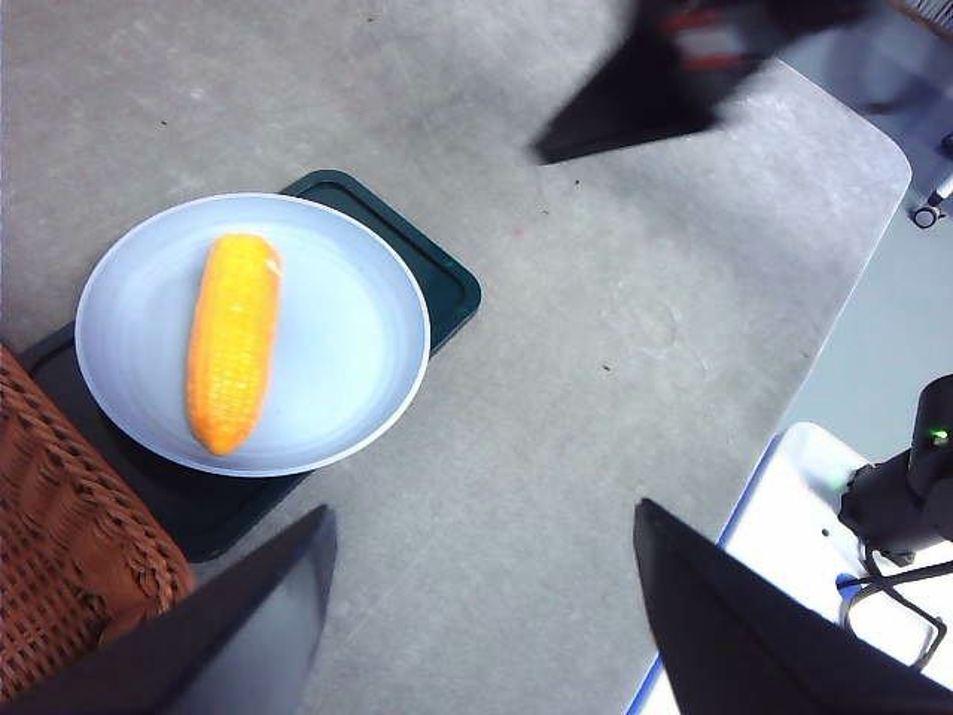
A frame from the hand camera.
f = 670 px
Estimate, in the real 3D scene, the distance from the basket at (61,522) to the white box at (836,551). Around 0.473 metres
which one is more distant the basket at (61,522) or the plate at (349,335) The plate
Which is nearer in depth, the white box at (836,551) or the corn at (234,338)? The corn
